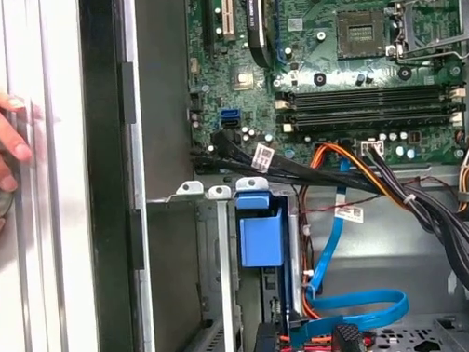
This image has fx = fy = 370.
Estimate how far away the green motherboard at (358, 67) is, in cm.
33.3
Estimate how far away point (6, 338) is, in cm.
38.6
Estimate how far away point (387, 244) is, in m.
0.350
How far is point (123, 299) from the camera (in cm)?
18.8
